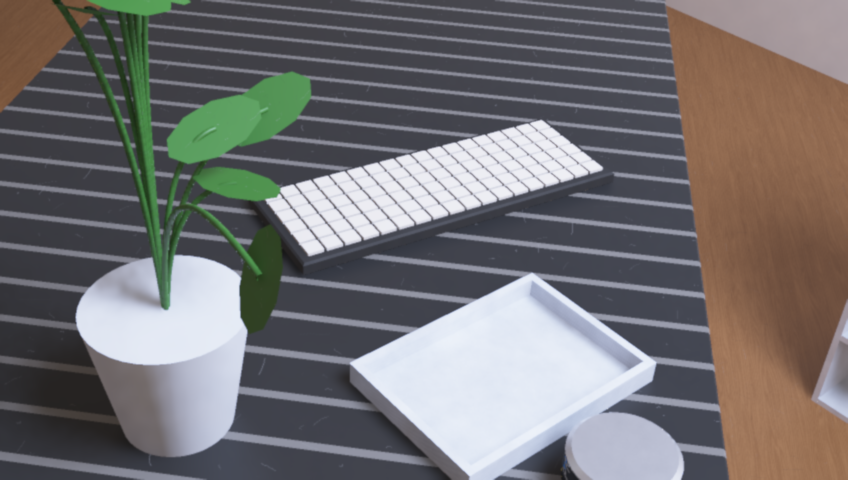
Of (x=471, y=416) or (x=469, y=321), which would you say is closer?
(x=471, y=416)

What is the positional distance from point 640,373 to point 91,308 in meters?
0.427

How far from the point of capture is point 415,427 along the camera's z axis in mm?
790

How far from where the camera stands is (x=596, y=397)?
0.821 metres

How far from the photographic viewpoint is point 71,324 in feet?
2.929

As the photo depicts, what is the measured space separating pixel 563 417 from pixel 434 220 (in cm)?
28.2

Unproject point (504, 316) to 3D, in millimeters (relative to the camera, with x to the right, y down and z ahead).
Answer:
(71, 67, 923)

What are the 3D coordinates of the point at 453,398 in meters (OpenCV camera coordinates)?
(0.023, 0.126, 0.838)

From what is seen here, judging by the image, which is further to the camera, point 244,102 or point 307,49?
point 307,49

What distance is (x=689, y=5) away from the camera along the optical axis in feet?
12.086

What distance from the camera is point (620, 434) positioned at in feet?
2.526

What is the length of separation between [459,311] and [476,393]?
0.084m

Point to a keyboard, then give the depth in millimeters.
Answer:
[426, 193], 1050 millimeters

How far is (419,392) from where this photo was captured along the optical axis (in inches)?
33.12

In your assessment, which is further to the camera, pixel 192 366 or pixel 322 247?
pixel 322 247

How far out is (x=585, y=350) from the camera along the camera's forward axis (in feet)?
2.925

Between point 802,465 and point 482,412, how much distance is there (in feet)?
4.542

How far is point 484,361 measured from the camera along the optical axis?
2.869 ft
